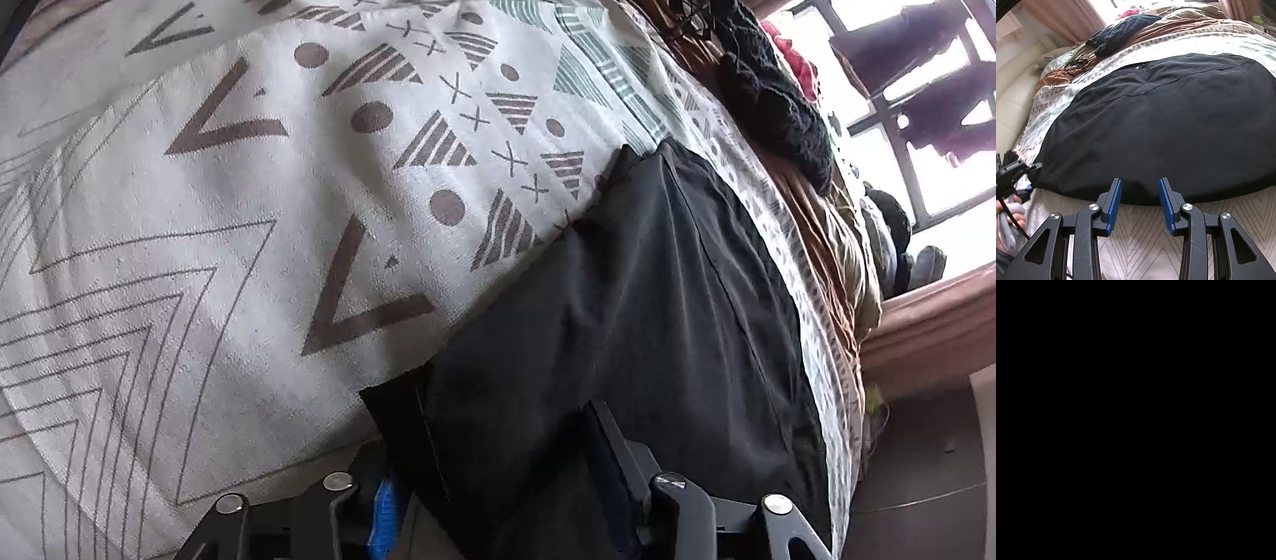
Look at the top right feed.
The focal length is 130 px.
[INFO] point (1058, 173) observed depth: 21 cm.
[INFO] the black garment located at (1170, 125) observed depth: 17 cm.
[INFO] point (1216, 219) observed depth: 6 cm.
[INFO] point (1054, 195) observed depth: 22 cm.
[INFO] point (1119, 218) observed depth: 14 cm.
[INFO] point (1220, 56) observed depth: 21 cm.
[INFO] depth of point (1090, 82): 52 cm.
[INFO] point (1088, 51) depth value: 85 cm.
